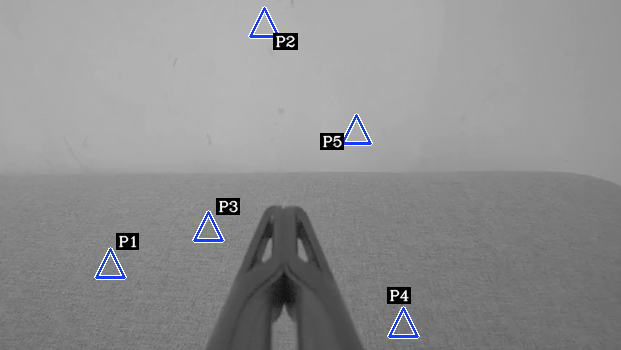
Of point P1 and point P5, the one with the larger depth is point P5.
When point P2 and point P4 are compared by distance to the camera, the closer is point P4.
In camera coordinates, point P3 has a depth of 0.332 meters.
